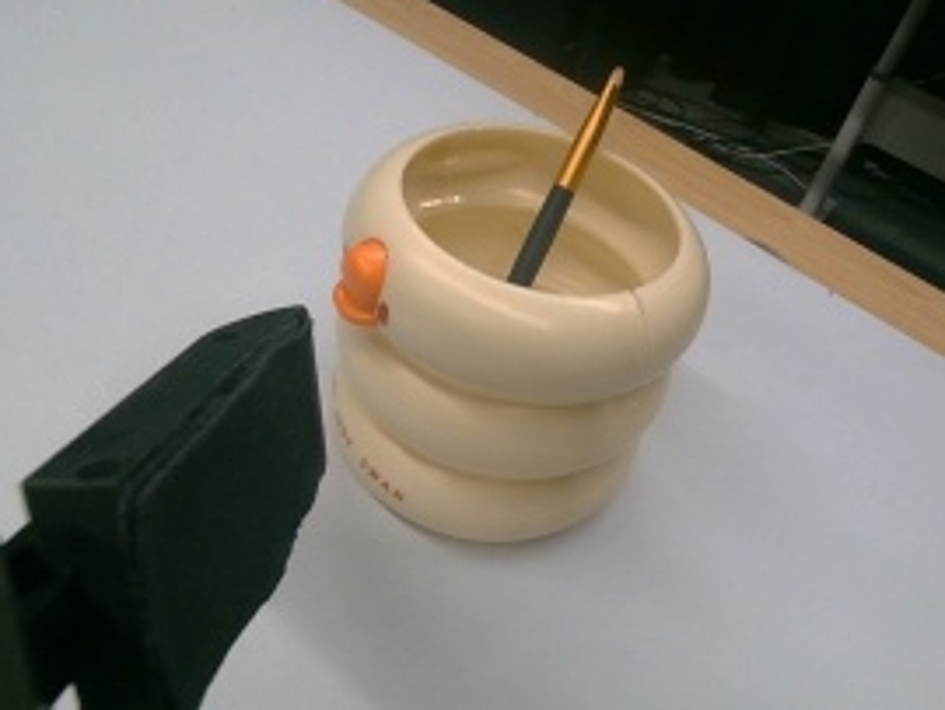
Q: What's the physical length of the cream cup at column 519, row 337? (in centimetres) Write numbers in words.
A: Thirteen centimetres
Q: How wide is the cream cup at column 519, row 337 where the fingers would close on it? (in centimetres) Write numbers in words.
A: Nine centimetres
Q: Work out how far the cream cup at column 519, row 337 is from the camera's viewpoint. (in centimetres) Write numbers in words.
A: Eighteen centimetres
